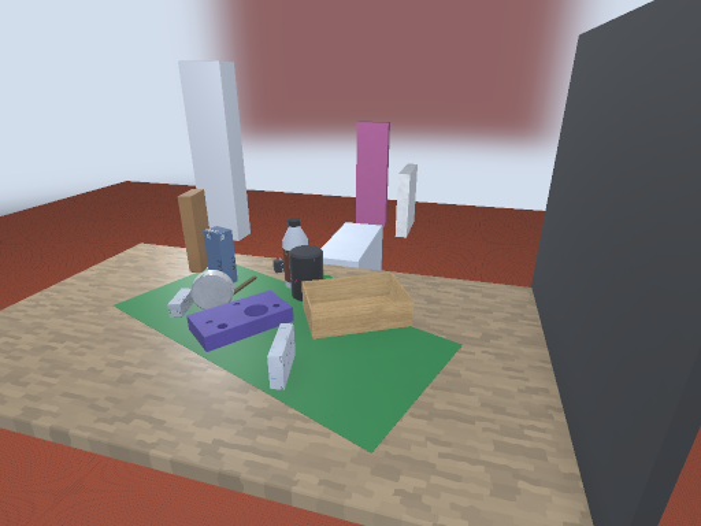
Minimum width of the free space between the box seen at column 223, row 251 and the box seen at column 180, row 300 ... 3 inches
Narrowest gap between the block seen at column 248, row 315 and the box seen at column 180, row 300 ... 2 inches
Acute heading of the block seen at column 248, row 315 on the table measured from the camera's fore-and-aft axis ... 53°
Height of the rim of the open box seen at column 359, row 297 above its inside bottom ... 2 inches
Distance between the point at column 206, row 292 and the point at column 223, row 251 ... 5 inches
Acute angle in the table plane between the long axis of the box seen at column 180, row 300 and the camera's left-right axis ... 89°
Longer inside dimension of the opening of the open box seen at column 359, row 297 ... 8 inches
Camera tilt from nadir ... 67°
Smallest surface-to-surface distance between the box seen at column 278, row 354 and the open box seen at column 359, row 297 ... 2 inches
